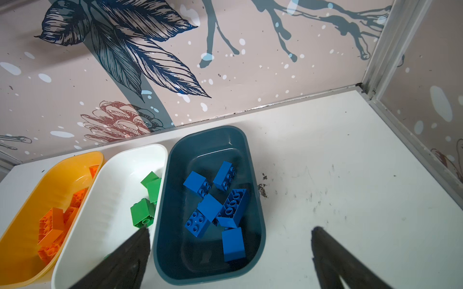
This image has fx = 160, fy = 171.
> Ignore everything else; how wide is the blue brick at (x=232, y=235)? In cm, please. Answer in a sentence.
A gripper closing on the blue brick at (x=232, y=235) needs an opening of about 3.1cm.
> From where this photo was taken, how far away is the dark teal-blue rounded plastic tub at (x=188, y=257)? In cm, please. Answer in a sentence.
The range from the camera to the dark teal-blue rounded plastic tub at (x=188, y=257) is 27.3cm.
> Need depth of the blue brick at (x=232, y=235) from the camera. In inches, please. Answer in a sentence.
Looking through the camera, the blue brick at (x=232, y=235) is about 9.8in away.
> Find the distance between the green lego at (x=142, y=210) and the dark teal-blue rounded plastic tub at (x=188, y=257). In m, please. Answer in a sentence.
As the crow flies, the green lego at (x=142, y=210) to the dark teal-blue rounded plastic tub at (x=188, y=257) is 0.121m.
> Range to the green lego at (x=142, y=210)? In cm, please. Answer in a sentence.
From the lens, the green lego at (x=142, y=210) is about 31.0cm away.
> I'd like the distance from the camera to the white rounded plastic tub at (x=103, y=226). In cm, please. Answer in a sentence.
The range from the camera to the white rounded plastic tub at (x=103, y=226) is 32.8cm.
